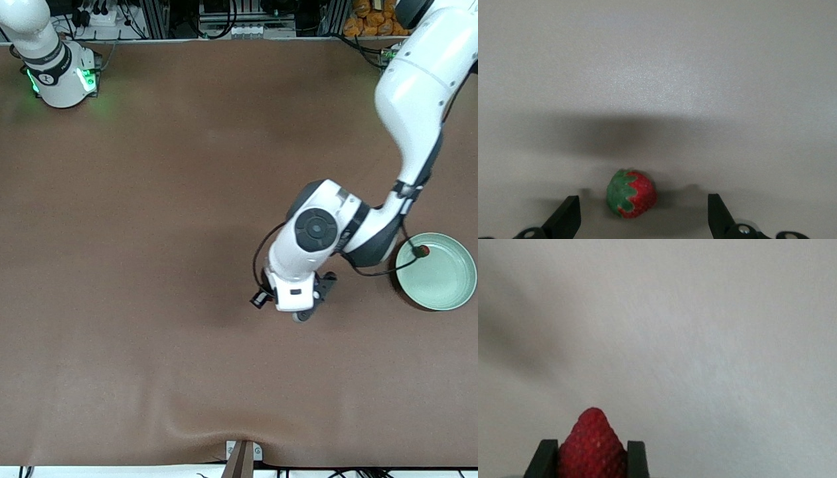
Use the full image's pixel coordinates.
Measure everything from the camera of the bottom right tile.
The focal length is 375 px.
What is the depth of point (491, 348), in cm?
22.1
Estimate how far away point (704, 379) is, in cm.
24.8
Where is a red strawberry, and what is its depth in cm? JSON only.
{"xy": [590, 461], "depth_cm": 13.9}
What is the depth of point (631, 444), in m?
0.156
